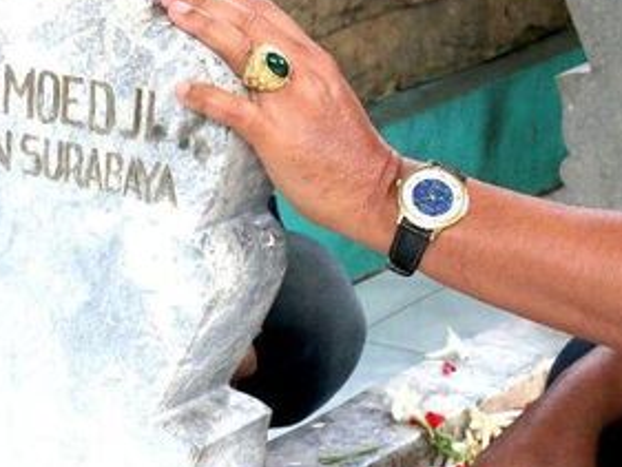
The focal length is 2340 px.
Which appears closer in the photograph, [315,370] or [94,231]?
[94,231]

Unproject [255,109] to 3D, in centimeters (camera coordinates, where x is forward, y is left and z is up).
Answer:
(229, 5, 12)

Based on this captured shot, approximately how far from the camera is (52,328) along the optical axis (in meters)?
2.53

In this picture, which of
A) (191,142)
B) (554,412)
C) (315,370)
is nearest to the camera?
(191,142)

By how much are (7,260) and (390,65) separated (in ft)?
12.7

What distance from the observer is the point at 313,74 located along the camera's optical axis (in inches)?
89.7

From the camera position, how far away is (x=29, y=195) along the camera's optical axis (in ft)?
8.21

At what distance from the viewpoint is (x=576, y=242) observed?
7.46ft

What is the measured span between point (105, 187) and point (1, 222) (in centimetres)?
15

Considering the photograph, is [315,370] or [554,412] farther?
[315,370]

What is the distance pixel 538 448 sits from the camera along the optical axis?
2795 millimetres

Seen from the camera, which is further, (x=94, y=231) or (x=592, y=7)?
(x=592, y=7)

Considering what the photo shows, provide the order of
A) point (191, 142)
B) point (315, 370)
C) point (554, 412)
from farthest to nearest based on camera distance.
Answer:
point (315, 370), point (554, 412), point (191, 142)

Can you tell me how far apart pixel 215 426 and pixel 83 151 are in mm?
324

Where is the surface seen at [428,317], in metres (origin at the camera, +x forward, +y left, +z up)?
(5.48, -0.27, -0.20)

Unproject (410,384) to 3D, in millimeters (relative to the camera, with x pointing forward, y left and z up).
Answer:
(3888, -165, -249)

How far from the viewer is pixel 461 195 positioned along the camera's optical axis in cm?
228

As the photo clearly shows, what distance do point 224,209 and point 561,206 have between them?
35 cm

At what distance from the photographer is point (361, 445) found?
3.74 m

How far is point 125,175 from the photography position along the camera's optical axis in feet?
7.98

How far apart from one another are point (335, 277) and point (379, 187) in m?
1.57

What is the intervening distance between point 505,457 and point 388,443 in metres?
0.97

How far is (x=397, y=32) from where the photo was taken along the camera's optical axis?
6338 mm
